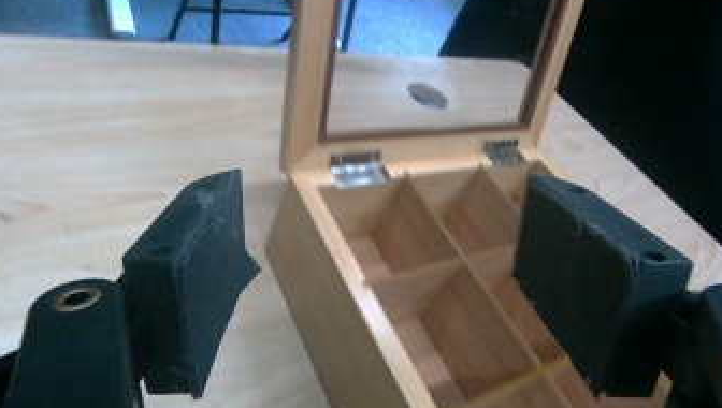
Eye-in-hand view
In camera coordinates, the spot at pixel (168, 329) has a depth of 71 mm.
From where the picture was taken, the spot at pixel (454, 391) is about 286 mm away.
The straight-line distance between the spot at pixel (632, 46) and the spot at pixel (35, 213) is 1510 mm.
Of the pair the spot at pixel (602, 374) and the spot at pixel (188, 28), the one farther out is the spot at pixel (188, 28).
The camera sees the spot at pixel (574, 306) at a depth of 84 mm.
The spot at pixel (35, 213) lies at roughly 274 mm from the camera.
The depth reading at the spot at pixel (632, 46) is 1338 mm.
